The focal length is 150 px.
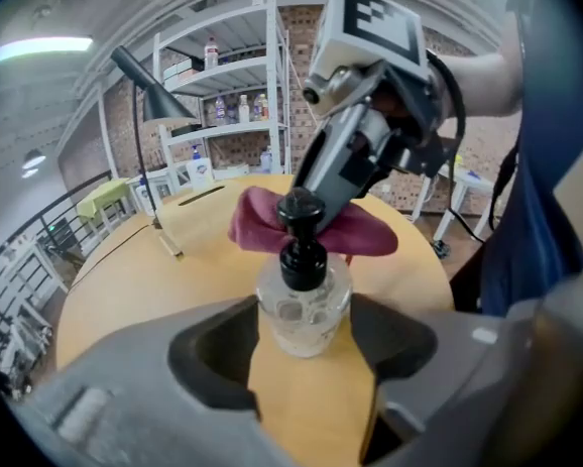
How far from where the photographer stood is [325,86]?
3.20 inches

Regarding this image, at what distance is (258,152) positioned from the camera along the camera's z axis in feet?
4.732

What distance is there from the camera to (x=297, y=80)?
3.205 feet

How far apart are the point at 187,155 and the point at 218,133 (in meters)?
1.061

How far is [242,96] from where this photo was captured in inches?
29.57

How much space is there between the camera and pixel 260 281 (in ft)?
0.324

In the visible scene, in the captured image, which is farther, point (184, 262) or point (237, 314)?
point (184, 262)

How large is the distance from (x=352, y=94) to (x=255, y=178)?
68.1 cm

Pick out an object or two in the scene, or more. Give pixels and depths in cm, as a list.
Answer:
- black pump (300,235): 6.6 cm
- cloth (364,233): 11.4 cm
- soap dispenser (302,298): 8.6 cm

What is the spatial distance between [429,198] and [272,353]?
82.69 inches

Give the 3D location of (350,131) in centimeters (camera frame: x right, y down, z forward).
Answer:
(3.3, -5.7, 7.1)

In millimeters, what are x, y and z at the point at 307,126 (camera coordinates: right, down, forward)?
(141, -1011, 1232)

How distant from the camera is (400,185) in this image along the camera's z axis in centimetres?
137.3

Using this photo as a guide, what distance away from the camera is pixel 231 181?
1.302 feet

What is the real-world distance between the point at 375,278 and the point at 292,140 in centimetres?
149.2

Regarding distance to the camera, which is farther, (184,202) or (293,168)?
(293,168)

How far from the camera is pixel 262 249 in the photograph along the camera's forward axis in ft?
0.347
